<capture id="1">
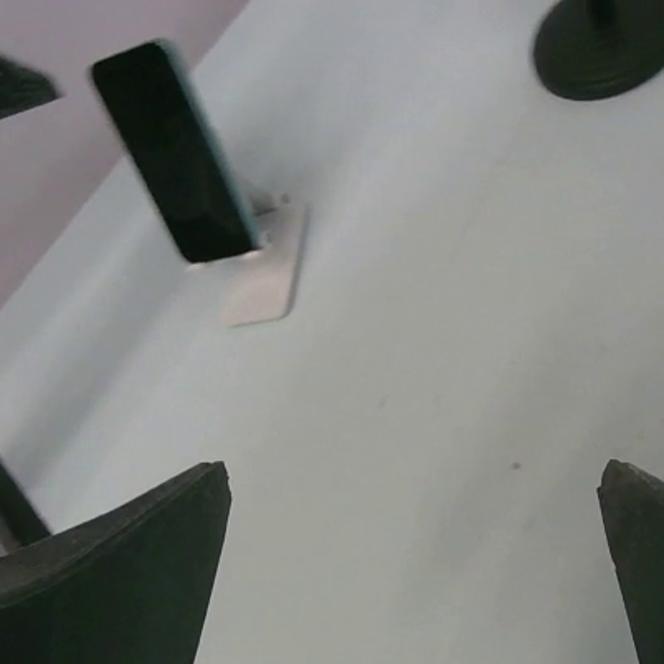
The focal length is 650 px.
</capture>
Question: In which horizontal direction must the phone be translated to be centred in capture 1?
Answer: right

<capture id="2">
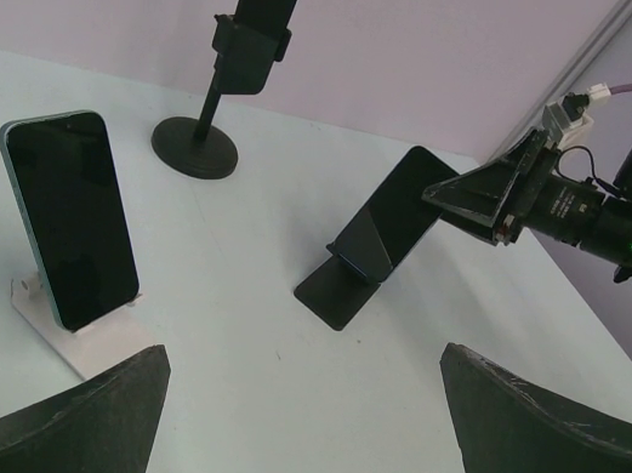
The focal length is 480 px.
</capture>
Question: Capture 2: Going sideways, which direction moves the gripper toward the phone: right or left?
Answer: left

